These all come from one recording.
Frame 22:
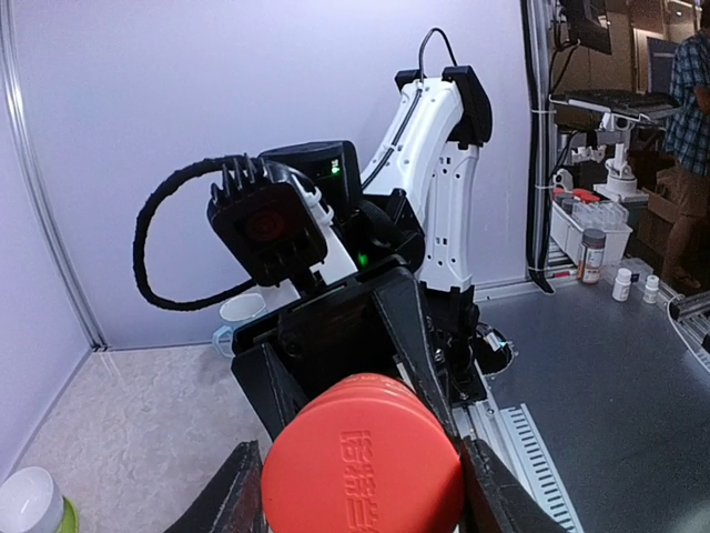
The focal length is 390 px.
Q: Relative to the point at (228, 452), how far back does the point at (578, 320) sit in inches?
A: 5.9
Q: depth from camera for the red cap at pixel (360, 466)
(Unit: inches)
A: 2.9
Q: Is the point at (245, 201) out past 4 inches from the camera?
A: yes
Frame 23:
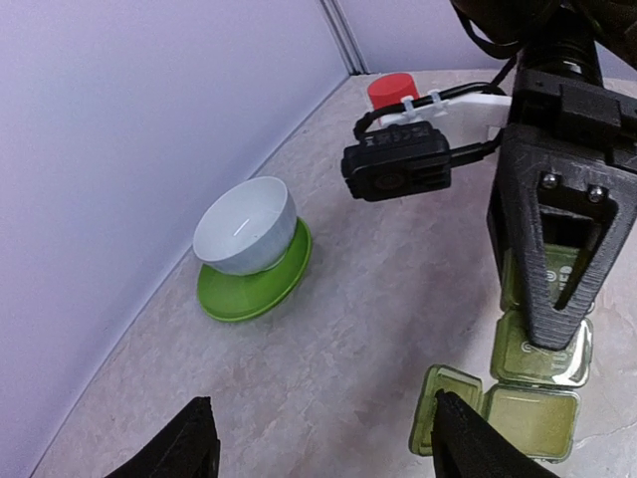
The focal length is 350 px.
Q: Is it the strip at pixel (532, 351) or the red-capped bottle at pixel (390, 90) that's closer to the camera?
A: strip
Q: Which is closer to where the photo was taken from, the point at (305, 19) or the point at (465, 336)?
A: point at (465, 336)
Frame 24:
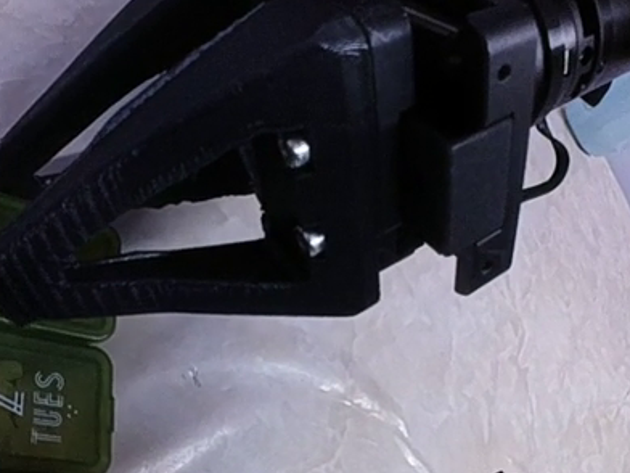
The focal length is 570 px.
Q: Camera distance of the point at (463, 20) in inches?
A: 3.6
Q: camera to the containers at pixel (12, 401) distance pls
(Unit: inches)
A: 3.7
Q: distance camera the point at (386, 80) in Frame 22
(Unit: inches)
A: 24.0
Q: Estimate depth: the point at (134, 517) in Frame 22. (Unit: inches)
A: 15.0
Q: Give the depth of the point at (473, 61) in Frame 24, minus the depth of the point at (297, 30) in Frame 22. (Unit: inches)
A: -18.9
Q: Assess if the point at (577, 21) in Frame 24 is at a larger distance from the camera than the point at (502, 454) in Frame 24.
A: no
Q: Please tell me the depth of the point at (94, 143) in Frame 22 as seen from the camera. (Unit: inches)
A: 24.3
